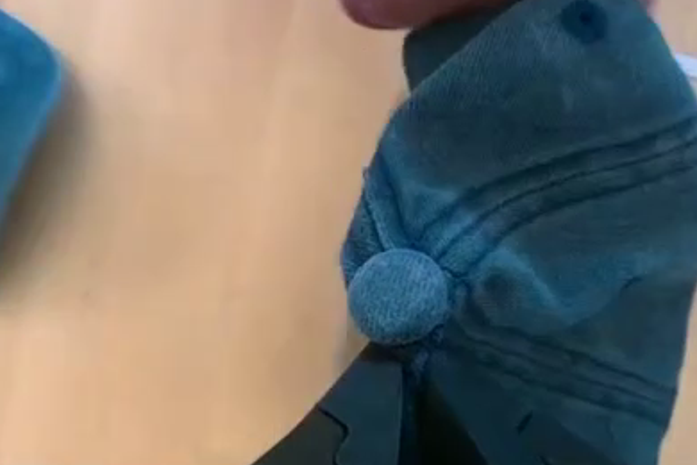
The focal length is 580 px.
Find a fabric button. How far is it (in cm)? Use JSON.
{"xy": [399, 297], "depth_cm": 9.6}
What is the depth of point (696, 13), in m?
0.289
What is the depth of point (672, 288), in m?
0.103
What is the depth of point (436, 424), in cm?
7.6
